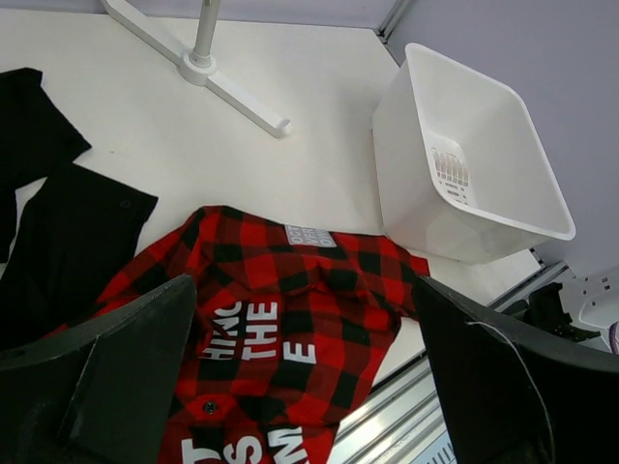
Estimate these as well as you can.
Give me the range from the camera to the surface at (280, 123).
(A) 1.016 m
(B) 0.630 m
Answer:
B
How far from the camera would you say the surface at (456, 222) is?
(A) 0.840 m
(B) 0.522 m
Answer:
B
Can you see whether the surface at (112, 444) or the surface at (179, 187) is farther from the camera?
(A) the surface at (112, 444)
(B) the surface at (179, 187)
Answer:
B
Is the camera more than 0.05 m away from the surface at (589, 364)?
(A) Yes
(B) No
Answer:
A
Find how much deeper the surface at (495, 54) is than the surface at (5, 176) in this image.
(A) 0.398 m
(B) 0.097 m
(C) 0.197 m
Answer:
A
